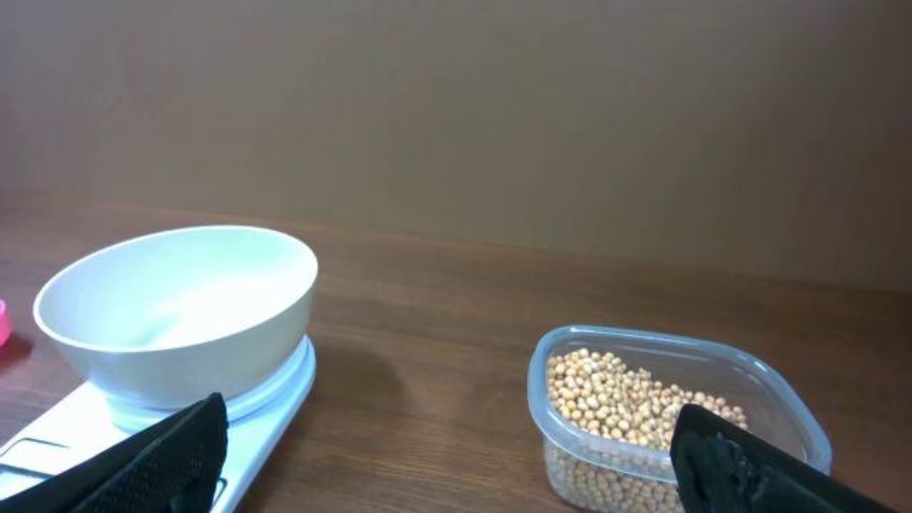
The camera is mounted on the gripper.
To center on the white bowl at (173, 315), the arm must translate left.
Looking down the gripper's axis, the fingertips are behind the white bowl by 23.9 centimeters.
The remaining forward travel before the fingers are even with the scale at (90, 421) is 14.9 centimeters.
The side of the gripper that the scale is on is the left.
